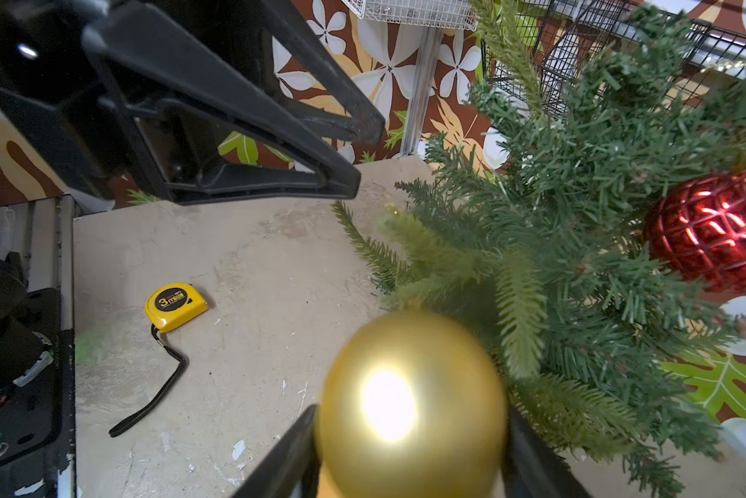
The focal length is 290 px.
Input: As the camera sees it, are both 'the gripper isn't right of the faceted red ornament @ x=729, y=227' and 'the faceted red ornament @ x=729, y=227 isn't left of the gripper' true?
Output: Yes
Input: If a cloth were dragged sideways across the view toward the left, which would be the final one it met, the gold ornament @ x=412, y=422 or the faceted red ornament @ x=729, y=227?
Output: The gold ornament
